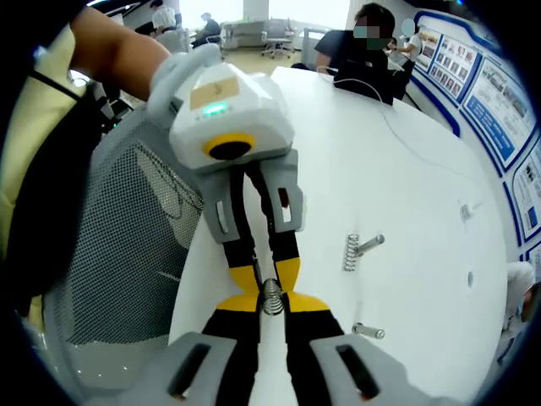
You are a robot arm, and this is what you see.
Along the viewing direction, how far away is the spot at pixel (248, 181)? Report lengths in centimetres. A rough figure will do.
It's roughly 27 cm from the lens.
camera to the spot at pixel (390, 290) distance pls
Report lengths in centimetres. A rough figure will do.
It's roughly 20 cm from the lens.
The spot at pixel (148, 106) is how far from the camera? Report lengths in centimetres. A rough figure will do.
About 7 cm.
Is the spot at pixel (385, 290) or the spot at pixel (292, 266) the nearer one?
The nearer one is the spot at pixel (292, 266).
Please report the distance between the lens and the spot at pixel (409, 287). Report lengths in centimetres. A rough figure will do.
I'd estimate 20 cm.
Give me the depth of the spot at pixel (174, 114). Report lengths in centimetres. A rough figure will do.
That's 8 cm.
